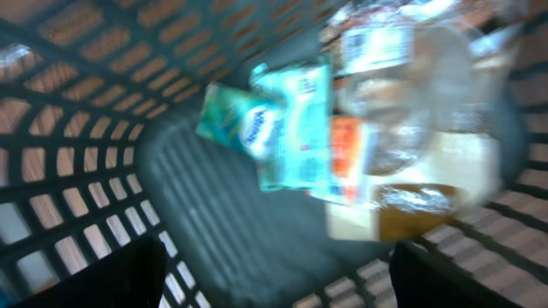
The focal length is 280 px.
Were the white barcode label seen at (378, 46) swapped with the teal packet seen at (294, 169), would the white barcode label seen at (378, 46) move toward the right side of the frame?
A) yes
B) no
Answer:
B) no
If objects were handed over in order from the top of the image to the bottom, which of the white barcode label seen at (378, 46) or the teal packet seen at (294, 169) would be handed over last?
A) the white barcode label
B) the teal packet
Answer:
B) the teal packet
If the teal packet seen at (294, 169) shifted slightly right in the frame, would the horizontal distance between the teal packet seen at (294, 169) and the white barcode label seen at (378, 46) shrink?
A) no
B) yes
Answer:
B) yes
